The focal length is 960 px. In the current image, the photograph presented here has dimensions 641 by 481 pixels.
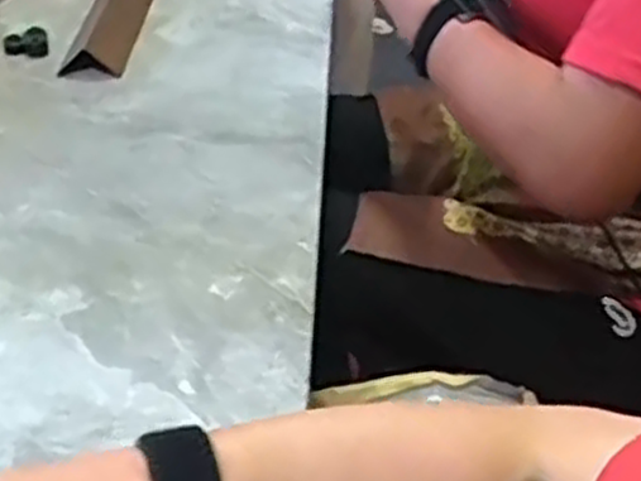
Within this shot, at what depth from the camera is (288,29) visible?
814 millimetres

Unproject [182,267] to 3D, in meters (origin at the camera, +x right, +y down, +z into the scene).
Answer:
(-0.082, 0.016, 0.568)

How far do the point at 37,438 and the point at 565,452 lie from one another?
27.1 centimetres

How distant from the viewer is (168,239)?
0.588m

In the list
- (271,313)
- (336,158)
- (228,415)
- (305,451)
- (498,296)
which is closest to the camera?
(305,451)

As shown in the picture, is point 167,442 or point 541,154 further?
point 541,154

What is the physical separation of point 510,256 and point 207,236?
0.337 m

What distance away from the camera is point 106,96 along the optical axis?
0.715m

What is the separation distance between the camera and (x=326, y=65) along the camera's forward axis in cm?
78.1

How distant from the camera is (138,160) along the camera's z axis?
649 millimetres

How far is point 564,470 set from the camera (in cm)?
30.1

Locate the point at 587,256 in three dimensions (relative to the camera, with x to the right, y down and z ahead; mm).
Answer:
(224, 14, 802)

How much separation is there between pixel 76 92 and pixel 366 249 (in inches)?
11.13

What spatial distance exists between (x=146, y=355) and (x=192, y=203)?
13.7cm

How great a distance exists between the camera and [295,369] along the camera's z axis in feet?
1.663

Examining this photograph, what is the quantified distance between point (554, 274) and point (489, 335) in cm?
8.0

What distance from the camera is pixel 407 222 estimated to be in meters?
0.856

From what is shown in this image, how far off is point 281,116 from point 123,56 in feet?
0.460

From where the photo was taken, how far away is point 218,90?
0.736 m

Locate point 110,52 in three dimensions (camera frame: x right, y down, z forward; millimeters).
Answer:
(-163, -147, 744)

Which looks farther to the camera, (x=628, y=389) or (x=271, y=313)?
(x=628, y=389)

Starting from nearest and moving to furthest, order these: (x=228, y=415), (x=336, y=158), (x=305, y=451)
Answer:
(x=305, y=451) < (x=228, y=415) < (x=336, y=158)

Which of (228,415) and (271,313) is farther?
(271,313)
